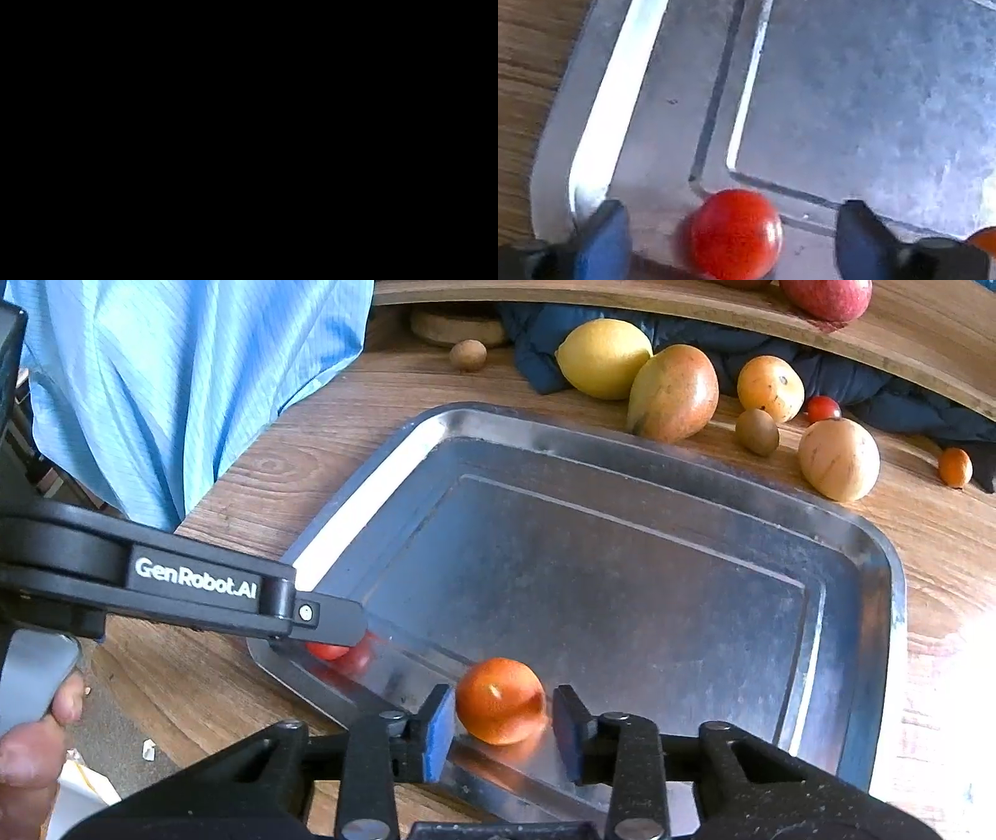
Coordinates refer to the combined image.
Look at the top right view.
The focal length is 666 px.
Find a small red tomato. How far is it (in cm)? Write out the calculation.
Location: (733, 235)
Edge pixels: (689, 233), (780, 240)
Span in the image = √((780 - 689)² + (240 - 233)²) = 91 px
Real span ≈ 2.4 cm
Depth = focal length × real span / span in the image = 666 × 2.4 / 91 = 17.6 cm
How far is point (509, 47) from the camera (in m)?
0.190
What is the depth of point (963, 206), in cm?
21.4
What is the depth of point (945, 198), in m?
0.213
